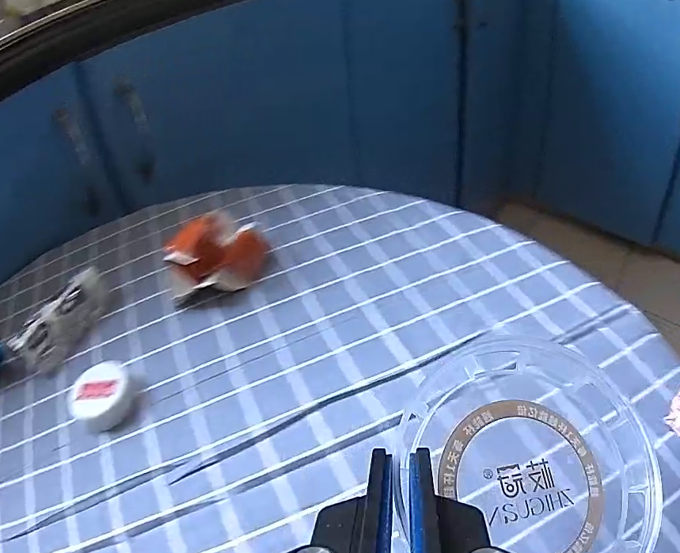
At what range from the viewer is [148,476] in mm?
206

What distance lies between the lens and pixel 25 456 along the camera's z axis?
220 millimetres

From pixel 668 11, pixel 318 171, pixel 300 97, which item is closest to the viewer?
pixel 300 97

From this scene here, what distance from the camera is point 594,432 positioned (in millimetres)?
137

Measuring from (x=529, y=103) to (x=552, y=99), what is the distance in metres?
0.070

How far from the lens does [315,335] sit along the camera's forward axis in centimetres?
26.4

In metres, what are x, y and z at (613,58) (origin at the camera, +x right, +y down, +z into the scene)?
(0.636, -0.565, 0.976)

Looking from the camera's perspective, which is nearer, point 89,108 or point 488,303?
point 488,303

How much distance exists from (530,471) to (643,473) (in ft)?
0.135

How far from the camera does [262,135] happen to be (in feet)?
1.882

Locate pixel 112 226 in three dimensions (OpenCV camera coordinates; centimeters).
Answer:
(-19.6, -4.8, 38.9)

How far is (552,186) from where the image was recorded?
1.310m

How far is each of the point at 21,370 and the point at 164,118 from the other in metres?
0.284

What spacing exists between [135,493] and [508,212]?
4.518 ft

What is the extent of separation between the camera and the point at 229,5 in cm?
46.0

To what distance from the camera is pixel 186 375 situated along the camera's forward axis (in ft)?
0.828

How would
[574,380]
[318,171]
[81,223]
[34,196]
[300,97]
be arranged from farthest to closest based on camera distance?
[318,171] > [300,97] > [81,223] > [34,196] > [574,380]

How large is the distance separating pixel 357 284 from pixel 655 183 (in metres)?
1.157

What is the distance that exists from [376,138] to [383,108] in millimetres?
52

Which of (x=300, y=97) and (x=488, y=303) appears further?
(x=300, y=97)

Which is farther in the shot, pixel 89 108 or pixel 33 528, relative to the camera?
pixel 89 108

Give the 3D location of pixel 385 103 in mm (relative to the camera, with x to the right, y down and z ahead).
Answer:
(66, -281, 754)

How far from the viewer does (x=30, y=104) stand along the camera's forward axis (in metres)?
0.336
